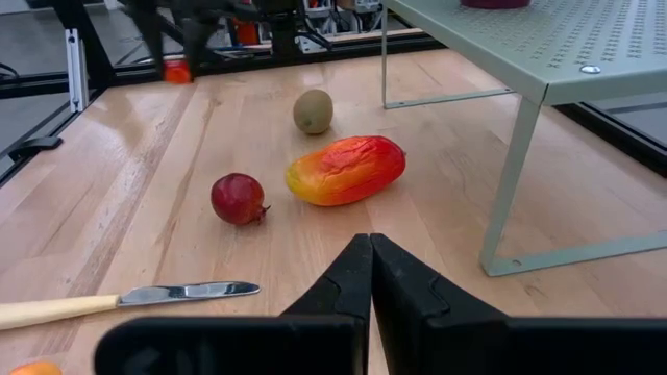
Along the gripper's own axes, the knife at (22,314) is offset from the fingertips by 24.8 cm left, 12.2 cm down and 10.5 cm forward.
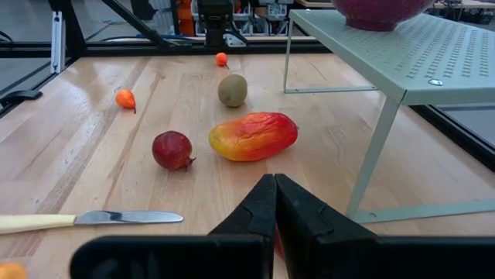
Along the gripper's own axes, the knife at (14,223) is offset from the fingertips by 24.5 cm left, 10.8 cm down and 10.4 cm forward.
